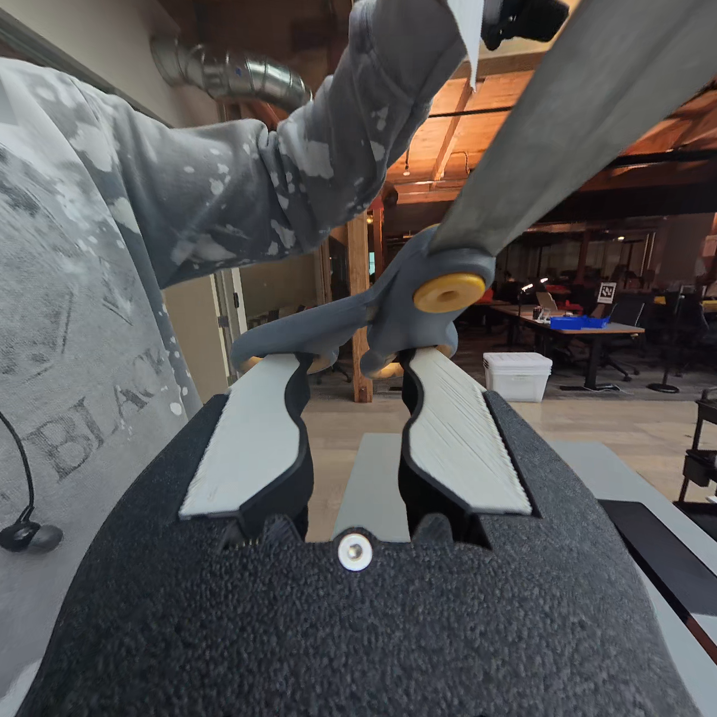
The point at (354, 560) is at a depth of 0.052 m.
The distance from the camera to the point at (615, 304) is 3.830 m.
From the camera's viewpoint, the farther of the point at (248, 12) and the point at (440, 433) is the point at (248, 12).
